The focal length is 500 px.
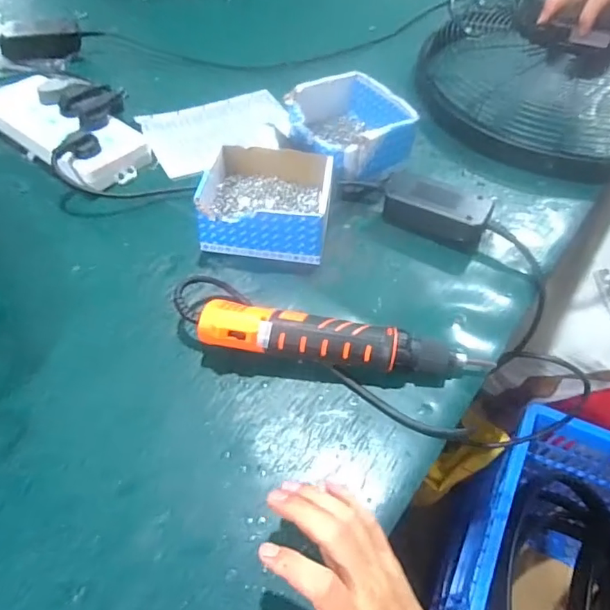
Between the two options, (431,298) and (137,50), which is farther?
(137,50)

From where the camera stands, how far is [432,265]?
551 mm

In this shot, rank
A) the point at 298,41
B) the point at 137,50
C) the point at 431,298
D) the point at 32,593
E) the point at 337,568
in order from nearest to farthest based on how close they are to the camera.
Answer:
the point at 337,568 → the point at 32,593 → the point at 431,298 → the point at 137,50 → the point at 298,41

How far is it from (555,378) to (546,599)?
50.9 centimetres

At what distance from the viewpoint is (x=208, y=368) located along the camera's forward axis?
1.564ft

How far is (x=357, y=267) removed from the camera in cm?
54.5

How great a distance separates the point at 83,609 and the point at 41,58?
77.7cm

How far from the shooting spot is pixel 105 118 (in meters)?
0.65

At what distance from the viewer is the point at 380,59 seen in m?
0.83

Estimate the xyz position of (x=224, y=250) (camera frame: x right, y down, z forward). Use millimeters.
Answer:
(-88, -59, 545)

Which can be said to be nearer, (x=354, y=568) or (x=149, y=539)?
(x=354, y=568)

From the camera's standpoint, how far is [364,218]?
1.959 feet

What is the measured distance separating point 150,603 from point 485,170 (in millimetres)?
605

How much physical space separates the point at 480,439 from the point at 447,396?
0.37 m

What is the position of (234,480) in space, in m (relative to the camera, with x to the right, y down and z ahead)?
(-0.058, 0.144, 0.412)

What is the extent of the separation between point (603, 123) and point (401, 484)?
2.014 ft

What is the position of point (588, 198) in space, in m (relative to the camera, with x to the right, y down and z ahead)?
(0.357, -0.134, 0.632)

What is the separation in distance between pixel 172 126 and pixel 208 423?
448mm

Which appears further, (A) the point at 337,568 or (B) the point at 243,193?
(B) the point at 243,193

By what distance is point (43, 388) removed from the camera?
1.540ft

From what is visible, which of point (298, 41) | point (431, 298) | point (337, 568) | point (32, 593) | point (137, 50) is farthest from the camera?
point (298, 41)

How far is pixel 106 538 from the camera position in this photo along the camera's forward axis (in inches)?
15.18

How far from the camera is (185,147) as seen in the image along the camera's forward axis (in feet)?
2.20
